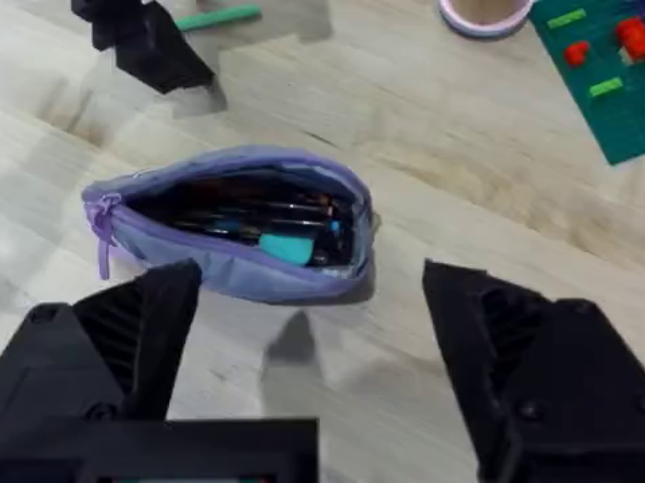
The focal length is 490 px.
[request] Do you think the spot at [563, 181] or the spot at [129, 32] is closer to the camera? Answer in JSON.
[reply] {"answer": "spot at [129, 32]"}
[request] Say the depth of the spot at [358, 388]. Give it in inches. Answer in JSON.
[reply] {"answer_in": 14.7}
[request] Depth order question: does the spot at [493, 63] come after the spot at [445, 442] going away from the camera? Answer in JSON.
[reply] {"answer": true}
[request] How far does the camera sit from the spot at [620, 240], in inches? Answer in JSON.
[reply] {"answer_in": 15.1}
